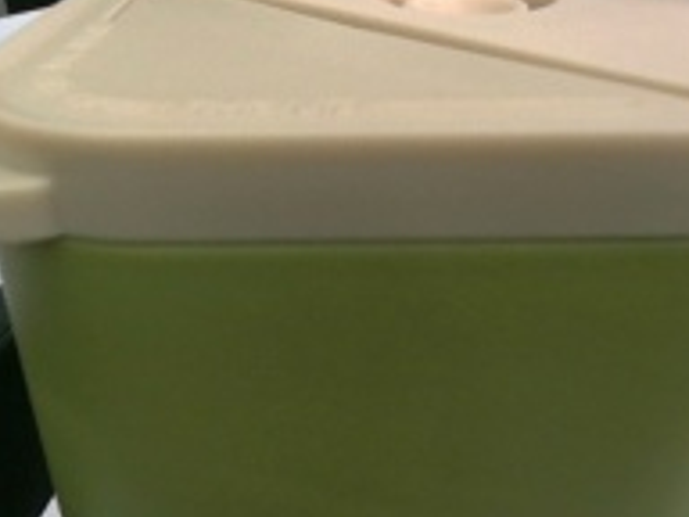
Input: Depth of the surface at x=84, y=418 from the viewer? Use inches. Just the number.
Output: 2.0
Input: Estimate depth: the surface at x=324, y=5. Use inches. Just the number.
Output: 2.4
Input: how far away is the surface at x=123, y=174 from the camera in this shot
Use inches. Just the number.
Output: 1.6
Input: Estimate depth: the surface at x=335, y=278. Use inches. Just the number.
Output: 1.7
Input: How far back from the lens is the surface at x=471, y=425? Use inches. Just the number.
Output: 1.8
